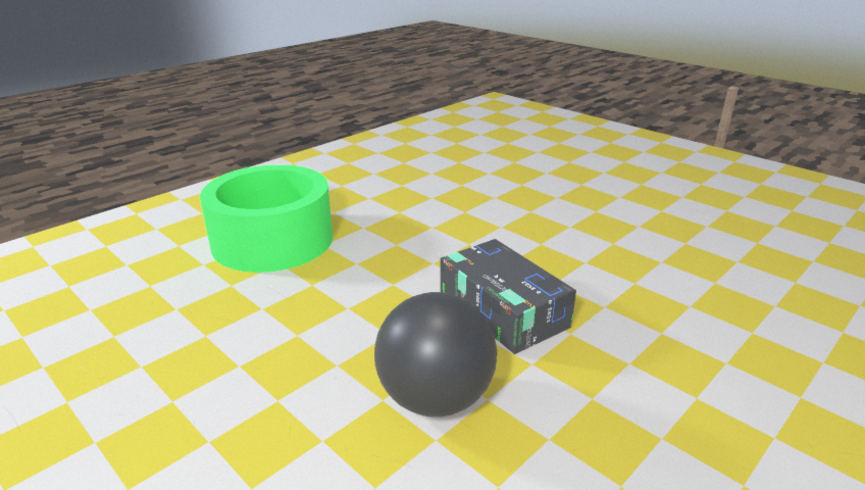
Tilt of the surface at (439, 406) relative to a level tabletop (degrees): 75°
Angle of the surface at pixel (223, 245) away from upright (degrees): 0°
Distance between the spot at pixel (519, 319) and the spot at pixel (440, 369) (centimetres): 9cm
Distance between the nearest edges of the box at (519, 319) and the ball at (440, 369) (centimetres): 3cm
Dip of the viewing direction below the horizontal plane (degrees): 30°
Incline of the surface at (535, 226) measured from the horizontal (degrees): 0°
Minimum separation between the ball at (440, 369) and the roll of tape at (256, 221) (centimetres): 15cm
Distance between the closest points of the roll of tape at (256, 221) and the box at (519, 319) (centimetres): 11cm
